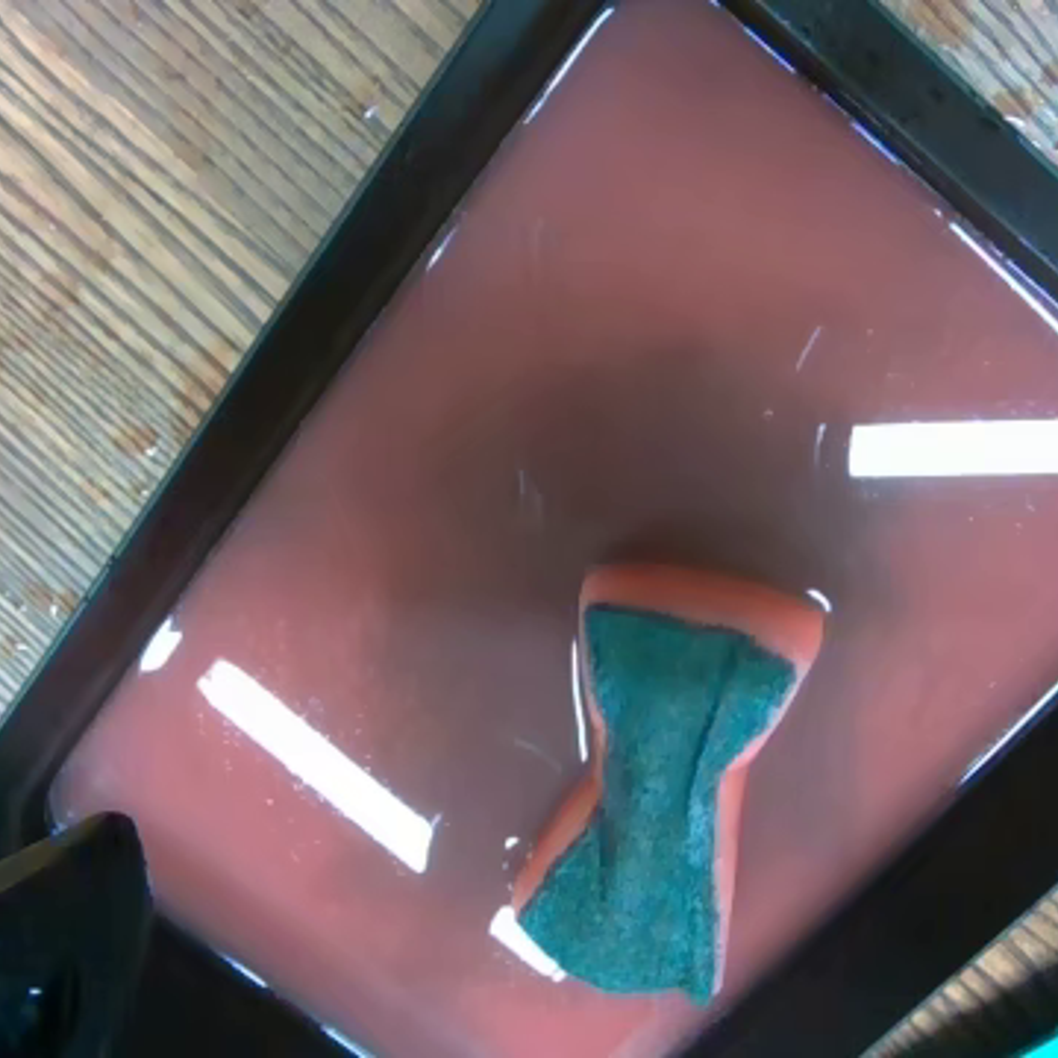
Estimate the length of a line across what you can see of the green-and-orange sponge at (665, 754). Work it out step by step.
Physical span ≈ 9.8 cm
Opposite edges: (603, 991), (713, 574)
Span in pixels = sqrt((713 - 603)^2 + (991 - 574)^2) = 431 px
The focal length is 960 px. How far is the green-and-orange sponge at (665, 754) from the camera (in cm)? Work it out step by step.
Depth = focal length * physical span / span in pixels = 960 * 9.8 / 431 = 21.8 cm
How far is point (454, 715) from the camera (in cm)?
22.9
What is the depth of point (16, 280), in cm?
21.5
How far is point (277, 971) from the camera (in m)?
0.253
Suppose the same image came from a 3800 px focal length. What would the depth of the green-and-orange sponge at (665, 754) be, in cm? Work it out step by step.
Depth = focal length * physical span / span in pixels = 3800 * 9.8 / 431 = 86.4 cm
